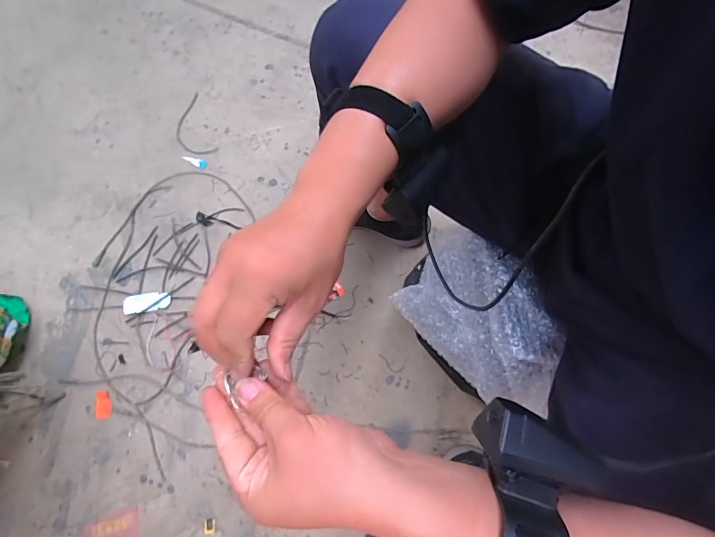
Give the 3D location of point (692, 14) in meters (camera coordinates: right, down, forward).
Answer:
(0.172, -0.130, 0.208)

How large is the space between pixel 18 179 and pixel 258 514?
1.06m

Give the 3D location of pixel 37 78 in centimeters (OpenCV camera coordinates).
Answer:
(-83.5, -49.6, 105.6)

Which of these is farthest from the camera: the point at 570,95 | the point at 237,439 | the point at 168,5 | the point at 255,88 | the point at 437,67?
the point at 168,5

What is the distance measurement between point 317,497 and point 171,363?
65.9cm

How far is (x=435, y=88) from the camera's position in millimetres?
292

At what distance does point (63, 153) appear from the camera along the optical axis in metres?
0.93

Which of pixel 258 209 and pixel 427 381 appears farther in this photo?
pixel 258 209

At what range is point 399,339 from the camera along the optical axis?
2.588 feet

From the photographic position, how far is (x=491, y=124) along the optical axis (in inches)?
15.55

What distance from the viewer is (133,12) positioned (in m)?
1.07

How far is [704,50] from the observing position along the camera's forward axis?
20.8 centimetres

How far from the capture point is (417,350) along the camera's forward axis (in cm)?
78.3

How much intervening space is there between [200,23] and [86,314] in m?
0.77

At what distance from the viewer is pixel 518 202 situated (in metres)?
0.44

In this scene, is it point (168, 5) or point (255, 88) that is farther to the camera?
point (168, 5)

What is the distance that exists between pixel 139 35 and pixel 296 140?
1.762 feet

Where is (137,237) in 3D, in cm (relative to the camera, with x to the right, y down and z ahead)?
(-47.1, -6.6, 86.4)

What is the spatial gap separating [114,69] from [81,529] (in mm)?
1042

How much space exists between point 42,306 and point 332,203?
33.12 inches

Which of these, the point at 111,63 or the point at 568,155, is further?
the point at 111,63

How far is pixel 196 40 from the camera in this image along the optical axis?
1031 mm

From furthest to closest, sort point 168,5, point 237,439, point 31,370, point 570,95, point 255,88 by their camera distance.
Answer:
point 168,5 > point 255,88 > point 31,370 > point 570,95 > point 237,439
